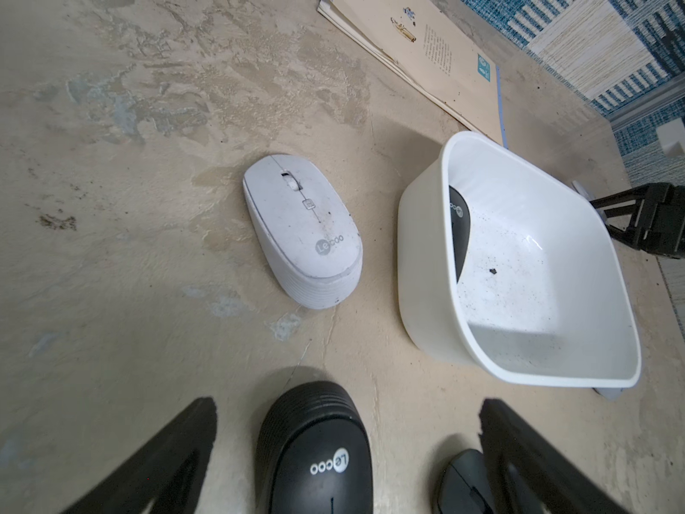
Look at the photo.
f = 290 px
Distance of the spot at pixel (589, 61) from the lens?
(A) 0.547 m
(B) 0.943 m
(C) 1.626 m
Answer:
A
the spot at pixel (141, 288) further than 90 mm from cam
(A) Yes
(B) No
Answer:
A
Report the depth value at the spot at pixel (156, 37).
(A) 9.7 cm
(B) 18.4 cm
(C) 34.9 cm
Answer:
B
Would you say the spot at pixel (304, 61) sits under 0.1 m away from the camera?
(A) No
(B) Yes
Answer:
A
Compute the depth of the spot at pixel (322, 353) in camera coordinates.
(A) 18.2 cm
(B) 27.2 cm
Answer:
A
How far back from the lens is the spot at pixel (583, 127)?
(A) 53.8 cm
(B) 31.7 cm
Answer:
A
